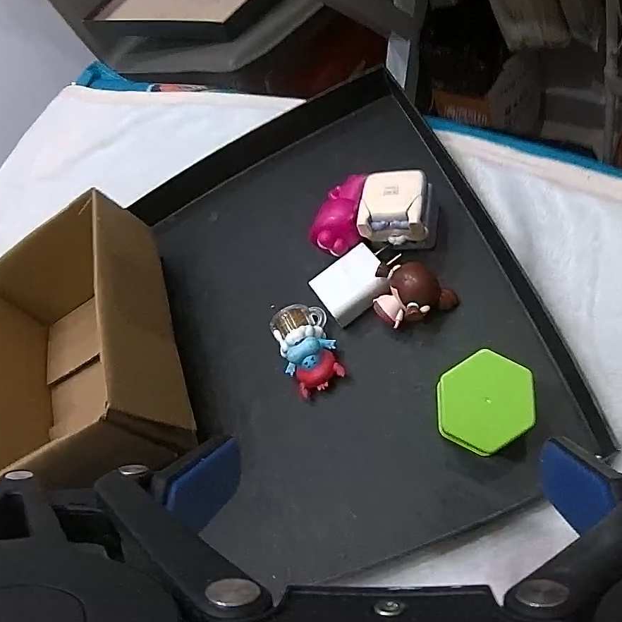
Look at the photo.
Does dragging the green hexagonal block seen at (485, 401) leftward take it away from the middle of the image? No
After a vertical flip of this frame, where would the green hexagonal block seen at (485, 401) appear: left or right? Right
